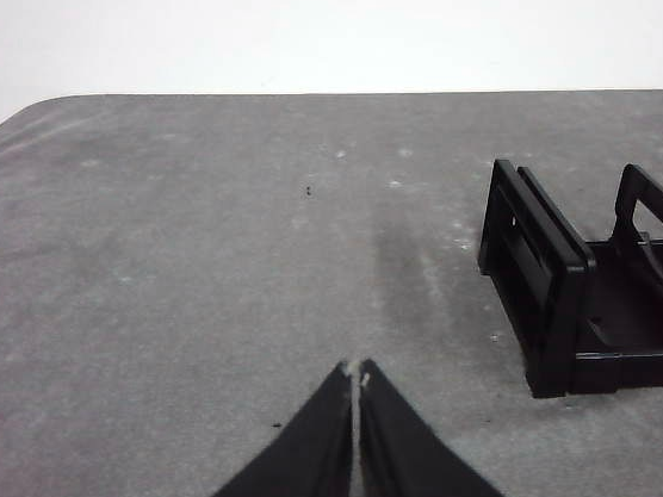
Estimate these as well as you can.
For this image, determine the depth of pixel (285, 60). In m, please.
It's about 0.682m away.
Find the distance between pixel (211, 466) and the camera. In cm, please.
It's 24.0cm away.
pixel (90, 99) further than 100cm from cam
No
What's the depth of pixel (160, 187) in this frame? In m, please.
It's about 0.478m away.
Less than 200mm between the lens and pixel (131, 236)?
No
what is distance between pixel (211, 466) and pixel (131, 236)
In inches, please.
Close to 8.7in.
